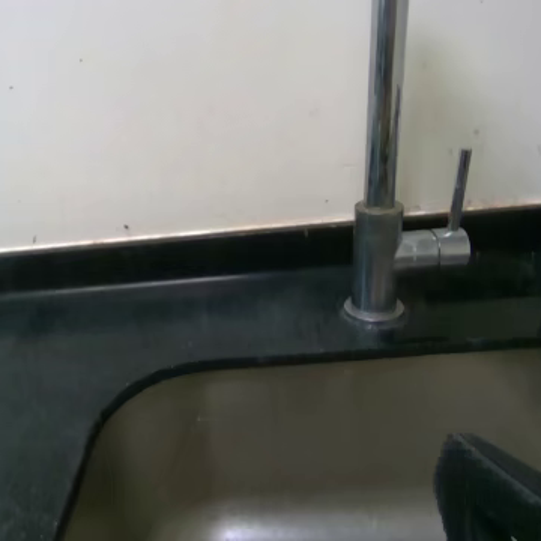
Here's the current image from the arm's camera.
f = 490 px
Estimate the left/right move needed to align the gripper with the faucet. right: 14.5 cm
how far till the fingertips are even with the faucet 28.0 cm
